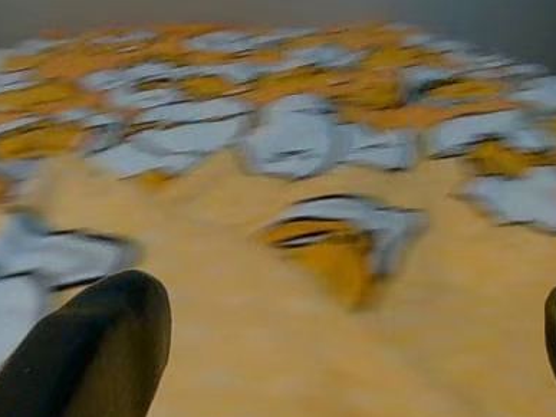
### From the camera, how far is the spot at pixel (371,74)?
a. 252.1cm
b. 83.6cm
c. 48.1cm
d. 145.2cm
b

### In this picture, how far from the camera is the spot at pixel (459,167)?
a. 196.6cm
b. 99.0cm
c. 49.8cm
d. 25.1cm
c

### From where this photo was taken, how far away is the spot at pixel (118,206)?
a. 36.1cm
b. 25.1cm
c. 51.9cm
a

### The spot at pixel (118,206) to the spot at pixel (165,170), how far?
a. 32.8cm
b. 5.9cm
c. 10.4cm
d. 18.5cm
d

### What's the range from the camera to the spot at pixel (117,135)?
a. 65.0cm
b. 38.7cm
a

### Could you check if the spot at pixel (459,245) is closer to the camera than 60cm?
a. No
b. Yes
b

